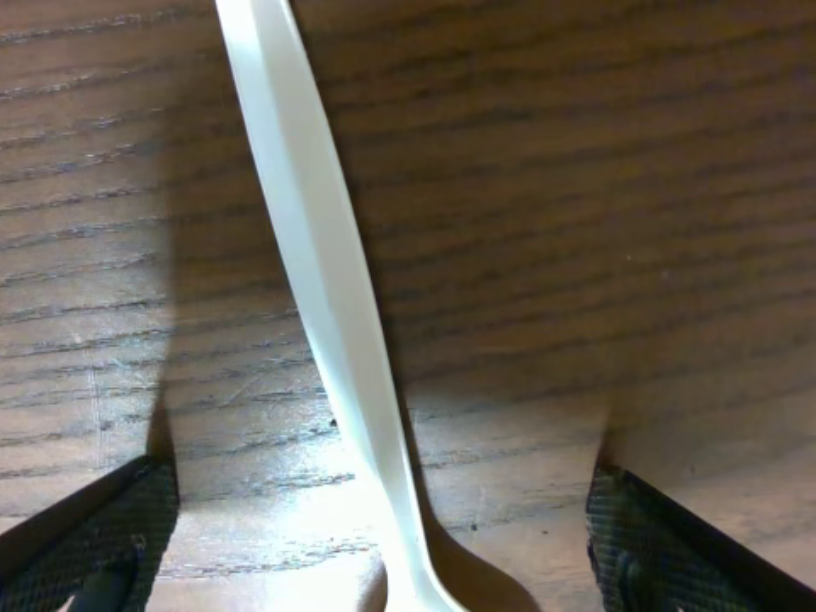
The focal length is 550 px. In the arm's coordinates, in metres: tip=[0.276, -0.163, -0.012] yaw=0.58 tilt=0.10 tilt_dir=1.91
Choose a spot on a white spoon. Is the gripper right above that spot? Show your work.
White spoon: at (305, 189)
Where the gripper would land: (376, 506)
Gap right in the image ~ -0.010 m
Gap up in the image ~ 0.053 m
Image right, in the arm's axes = (cos(yaw), sin(yaw)) = (cos(0.58), sin(0.58)) = (0.836, 0.548)
Image up, in the arm's axes = (-sin(yaw), cos(yaw)) = (-0.548, 0.836)
Move = gap right * image right + gap up * image up = -0.010 * (0.836, 0.548) + 0.053 * (-0.548, 0.836) = (-0.037, 0.039) m
Goal = tip + move = (0.276, -0.163) + (-0.037, 0.039) = (0.239, -0.124) m
Distance to move = sqrt((-0.037)**2 + 0.039**2) = 0.054 m
Lined up (within 0.02 m)? 0.054 >= 0.02, so no
